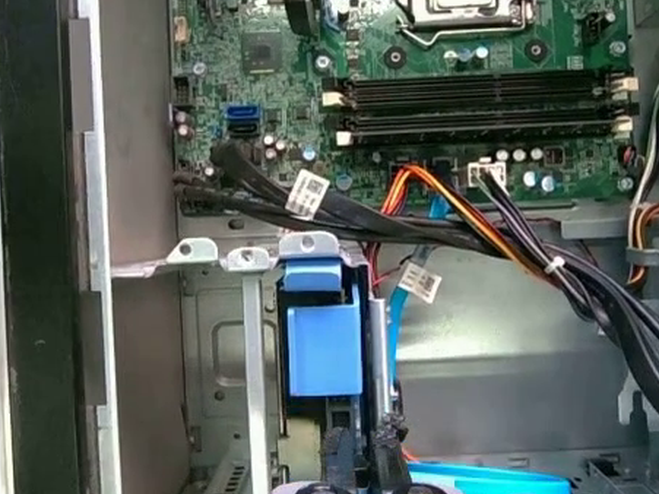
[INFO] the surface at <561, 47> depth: 30.3cm.
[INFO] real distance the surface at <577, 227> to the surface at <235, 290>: 19.0cm.
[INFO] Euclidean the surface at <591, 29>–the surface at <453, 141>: 9.3cm.
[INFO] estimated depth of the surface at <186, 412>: 32.0cm.
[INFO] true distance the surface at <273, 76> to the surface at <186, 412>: 18.9cm.
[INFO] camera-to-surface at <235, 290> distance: 32.3cm.
